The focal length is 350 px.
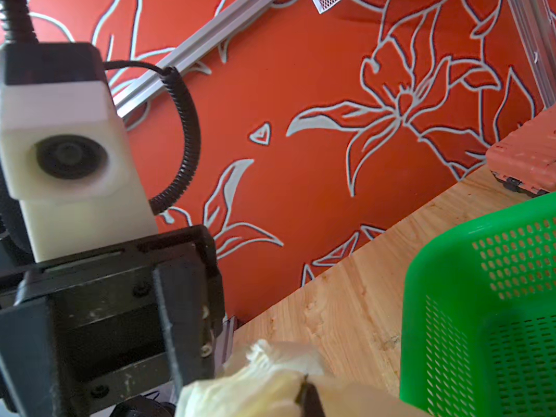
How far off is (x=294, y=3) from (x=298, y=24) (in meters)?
0.028

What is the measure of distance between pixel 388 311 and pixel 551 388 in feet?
0.689

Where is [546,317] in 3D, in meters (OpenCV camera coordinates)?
(0.267, 0.101, 0.332)

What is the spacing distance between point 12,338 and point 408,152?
2.114 feet

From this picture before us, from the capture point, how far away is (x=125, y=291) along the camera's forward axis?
135mm

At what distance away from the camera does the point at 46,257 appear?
145 millimetres

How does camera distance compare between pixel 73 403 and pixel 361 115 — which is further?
pixel 361 115

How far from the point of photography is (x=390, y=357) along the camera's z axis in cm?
42.0

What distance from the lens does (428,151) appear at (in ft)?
2.140

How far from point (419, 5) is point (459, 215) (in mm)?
334

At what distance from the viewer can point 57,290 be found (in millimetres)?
127

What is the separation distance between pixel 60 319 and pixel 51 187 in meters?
0.044

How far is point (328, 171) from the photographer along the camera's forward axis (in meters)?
0.652

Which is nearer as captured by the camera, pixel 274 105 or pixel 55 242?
pixel 55 242

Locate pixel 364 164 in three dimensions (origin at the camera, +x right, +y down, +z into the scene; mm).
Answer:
(165, -78, 652)

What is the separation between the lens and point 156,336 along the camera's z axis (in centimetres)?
14.4

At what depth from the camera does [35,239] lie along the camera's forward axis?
0.143 metres

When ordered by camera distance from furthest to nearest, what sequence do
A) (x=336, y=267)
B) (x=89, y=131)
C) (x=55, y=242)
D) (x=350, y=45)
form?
(x=336, y=267) > (x=350, y=45) > (x=55, y=242) > (x=89, y=131)

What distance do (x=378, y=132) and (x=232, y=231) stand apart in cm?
32.6

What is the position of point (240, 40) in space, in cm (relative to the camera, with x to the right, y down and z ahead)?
(-6.0, -25.6, 57.4)

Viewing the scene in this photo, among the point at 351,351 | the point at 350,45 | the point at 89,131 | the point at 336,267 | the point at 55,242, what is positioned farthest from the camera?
the point at 336,267

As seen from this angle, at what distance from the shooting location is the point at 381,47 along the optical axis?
58.9cm

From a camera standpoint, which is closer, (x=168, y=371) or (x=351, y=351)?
(x=168, y=371)
